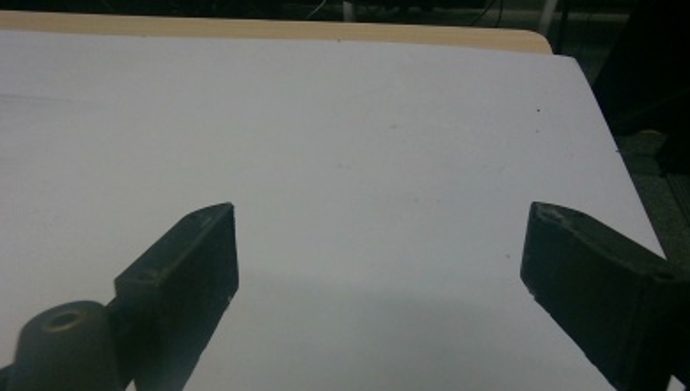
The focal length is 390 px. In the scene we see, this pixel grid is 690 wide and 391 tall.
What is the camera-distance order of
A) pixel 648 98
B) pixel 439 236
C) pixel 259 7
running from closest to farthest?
pixel 439 236 < pixel 648 98 < pixel 259 7

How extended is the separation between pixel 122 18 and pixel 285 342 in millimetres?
484

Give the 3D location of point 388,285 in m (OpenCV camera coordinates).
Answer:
(0.020, 0.042, 0.177)

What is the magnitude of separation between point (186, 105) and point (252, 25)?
0.623 feet

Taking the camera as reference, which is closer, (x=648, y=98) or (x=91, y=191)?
(x=91, y=191)

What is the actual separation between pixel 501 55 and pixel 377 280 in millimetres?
238

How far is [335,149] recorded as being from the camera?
0.25 m

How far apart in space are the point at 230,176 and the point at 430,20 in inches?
68.95

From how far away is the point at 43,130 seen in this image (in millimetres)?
278

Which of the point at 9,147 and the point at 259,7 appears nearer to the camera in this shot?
the point at 9,147

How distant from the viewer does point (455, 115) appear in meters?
0.27

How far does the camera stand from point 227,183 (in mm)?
229

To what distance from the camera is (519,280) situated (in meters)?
0.18

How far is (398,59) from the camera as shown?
1.056 ft

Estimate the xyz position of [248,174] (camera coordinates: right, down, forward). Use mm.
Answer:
(-58, -13, 233)

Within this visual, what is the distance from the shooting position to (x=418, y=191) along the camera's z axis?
0.712 ft

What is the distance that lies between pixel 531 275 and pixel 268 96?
0.24 meters

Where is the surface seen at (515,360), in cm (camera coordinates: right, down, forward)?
(6.8, 6.6, 15.2)

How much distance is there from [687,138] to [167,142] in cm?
131.9

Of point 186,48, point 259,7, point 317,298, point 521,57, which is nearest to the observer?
point 317,298

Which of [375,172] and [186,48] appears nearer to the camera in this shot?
[375,172]

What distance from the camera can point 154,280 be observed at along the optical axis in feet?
0.21

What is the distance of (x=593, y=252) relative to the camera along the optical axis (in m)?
0.07
